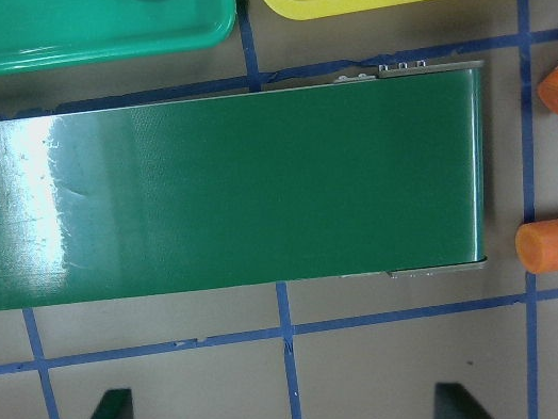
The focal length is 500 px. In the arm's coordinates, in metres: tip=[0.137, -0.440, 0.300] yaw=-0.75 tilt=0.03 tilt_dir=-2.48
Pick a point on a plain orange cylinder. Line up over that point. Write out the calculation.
Plain orange cylinder: pixel (547, 244)
Going straight down, the gripper lands at: (261, 249)
Offset right in the image: about 0.251 m
Offset up in the image: about -0.008 m
Image right, in the arm's axes = (cos(yaw), sin(yaw)) = (cos(-0.75), sin(-0.75)) = (0.732, -0.682)
Image up, in the arm's axes = (-sin(yaw), cos(yaw)) = (0.682, 0.732)
Move = offset right * image right + offset up * image up = 0.251 * (0.732, -0.682) + (-0.008) * (0.682, 0.732) = (0.178, -0.177) m
Goal = tip + move = (0.137, -0.440) + (0.178, -0.177) = (0.315, -0.617) m
Distance to move = sqrt(0.178^2 + (-0.177)^2) = 0.251 m
Lined up before moving (within 0.02 m)? 0.251 >= 0.02, so no
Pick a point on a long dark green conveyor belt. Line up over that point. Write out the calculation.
Long dark green conveyor belt: pixel (342, 178)
Going straight down, the gripper lands at: (261, 249)
Offset right in the image: about 0.064 m
Offset up in the image: about 0.055 m
Image right, in the arm's axes = (cos(yaw), sin(yaw)) = (cos(-0.75), sin(-0.75)) = (0.732, -0.682)
Image up, in the arm's axes = (-sin(yaw), cos(yaw)) = (0.682, 0.732)
Move = offset right * image right + offset up * image up = 0.064 * (0.732, -0.682) + 0.055 * (0.682, 0.732) = (0.084, -0.003) m
Goal = tip + move = (0.137, -0.440) + (0.084, -0.003) = (0.221, -0.443) m
Distance to move = sqrt(0.084^2 + (-0.003)^2) = 0.084 m
Lined up before moving (within 0.02 m)? 0.084 >= 0.02, so no
